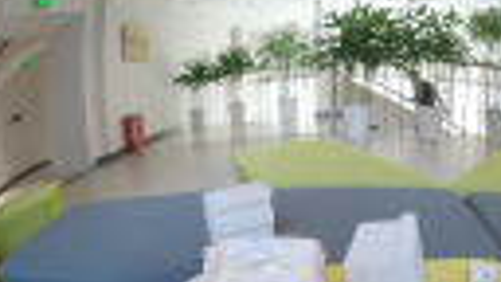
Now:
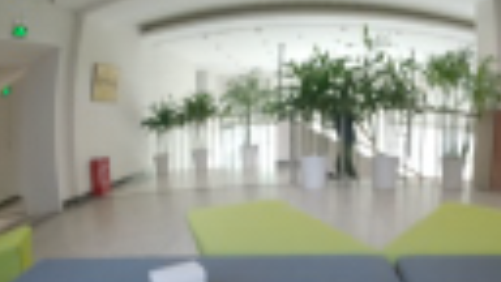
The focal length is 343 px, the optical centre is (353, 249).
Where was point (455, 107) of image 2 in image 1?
[499, 63]
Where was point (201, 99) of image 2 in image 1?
[236, 53]
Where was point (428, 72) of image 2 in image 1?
[471, 26]
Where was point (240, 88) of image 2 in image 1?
[276, 42]
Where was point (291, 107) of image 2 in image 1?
[332, 57]
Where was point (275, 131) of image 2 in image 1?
[314, 83]
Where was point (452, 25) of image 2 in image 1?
out of view
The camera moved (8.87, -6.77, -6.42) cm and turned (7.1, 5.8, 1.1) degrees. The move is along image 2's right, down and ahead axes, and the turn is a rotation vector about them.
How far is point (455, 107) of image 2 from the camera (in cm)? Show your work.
Match in image 1: (499, 63)
Lens distortion: too large to triangulate
Estimated depth ≈ 428.0 cm
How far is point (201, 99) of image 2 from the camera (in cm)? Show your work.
Match in image 1: (236, 53)
Lens distortion: too large to triangulate
Estimated depth ≈ 526.9 cm
